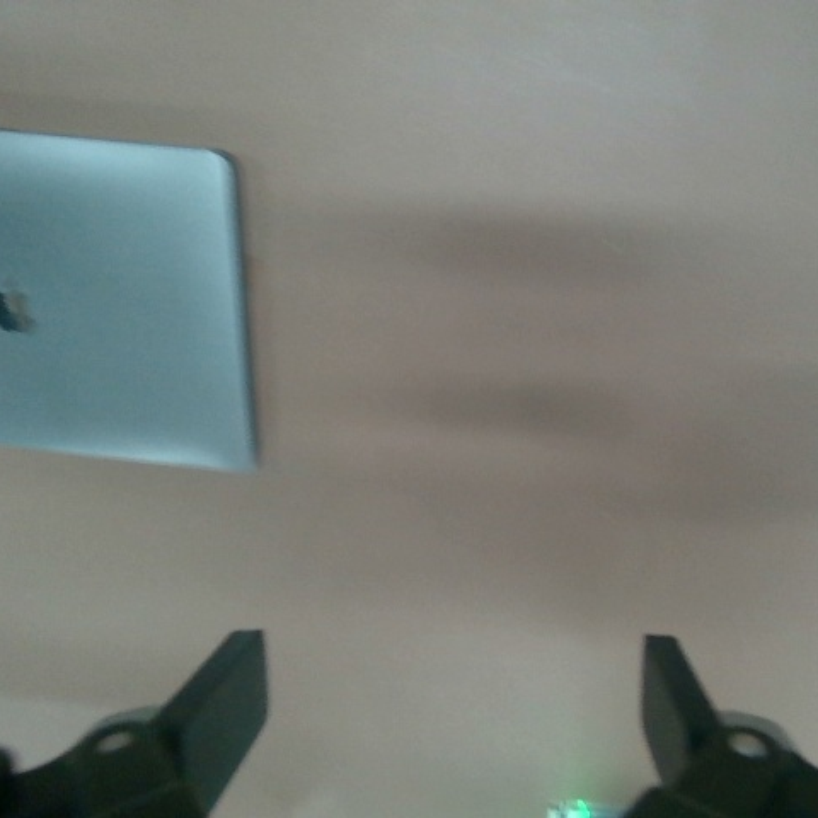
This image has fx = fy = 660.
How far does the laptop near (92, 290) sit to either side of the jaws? Close to 248mm left.
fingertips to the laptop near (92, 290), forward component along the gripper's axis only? I'd say 267mm.
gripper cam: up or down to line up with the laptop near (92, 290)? Go up.
